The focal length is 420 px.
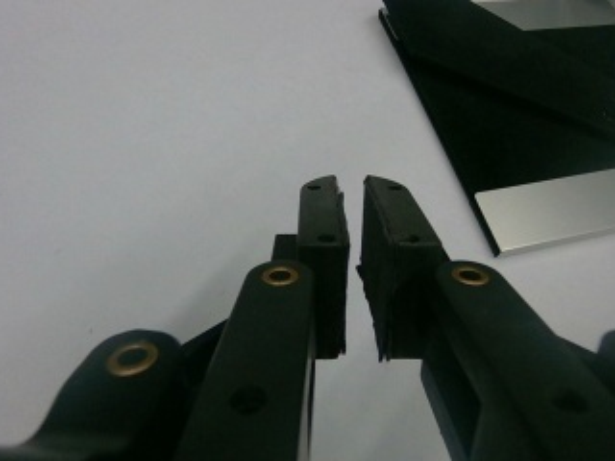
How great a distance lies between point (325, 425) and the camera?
0.137m

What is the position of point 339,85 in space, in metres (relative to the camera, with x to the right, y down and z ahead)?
(0.017, -0.075, 0.215)

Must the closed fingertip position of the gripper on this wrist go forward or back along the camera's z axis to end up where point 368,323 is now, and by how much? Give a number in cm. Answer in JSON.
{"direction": "forward", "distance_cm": 4.8}

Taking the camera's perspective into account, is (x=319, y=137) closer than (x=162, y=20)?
Yes

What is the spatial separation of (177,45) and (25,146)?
0.291 feet

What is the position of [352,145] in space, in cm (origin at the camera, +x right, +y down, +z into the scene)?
(2.2, -4.0, 19.7)

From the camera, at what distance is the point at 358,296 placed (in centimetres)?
16.0

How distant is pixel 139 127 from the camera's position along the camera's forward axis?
0.190 meters

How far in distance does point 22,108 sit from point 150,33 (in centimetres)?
7.4

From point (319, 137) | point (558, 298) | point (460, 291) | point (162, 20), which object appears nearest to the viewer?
point (460, 291)

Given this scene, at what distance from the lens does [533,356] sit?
0.057 m

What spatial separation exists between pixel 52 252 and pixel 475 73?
21.9 cm

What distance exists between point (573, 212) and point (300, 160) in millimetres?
129

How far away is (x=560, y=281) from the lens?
0.562ft

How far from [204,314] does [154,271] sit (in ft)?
0.083

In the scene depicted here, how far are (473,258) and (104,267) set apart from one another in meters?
0.146

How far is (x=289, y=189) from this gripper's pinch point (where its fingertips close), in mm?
77

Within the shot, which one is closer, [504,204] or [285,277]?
[285,277]

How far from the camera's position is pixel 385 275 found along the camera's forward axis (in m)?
0.088

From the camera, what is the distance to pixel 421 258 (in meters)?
0.082

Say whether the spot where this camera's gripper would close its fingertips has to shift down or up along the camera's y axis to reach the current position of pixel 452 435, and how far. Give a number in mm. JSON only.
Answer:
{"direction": "down", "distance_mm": 40}

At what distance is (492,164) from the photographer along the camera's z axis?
19.7 centimetres

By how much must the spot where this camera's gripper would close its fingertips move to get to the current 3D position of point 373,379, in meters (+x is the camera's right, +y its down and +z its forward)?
(0.015, 0.057, 0.038)

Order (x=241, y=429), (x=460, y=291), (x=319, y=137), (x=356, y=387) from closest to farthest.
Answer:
1. (x=241, y=429)
2. (x=460, y=291)
3. (x=356, y=387)
4. (x=319, y=137)

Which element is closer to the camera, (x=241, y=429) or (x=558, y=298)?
(x=241, y=429)

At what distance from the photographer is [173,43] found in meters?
0.220

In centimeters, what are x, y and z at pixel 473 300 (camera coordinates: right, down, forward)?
(2.8, 1.2, 7.0)
